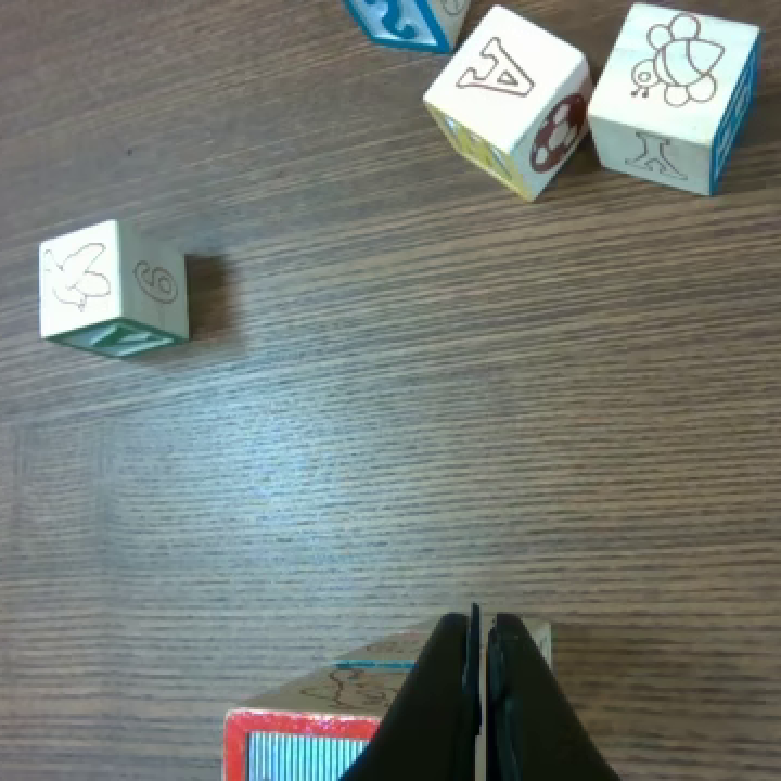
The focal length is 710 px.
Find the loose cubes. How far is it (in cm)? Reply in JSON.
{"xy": [506, 98], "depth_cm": 17.1}
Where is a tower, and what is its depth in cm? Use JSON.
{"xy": [304, 749], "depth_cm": 9.6}
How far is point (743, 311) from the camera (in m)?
0.177
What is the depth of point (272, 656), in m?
0.199
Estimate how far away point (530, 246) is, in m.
0.196
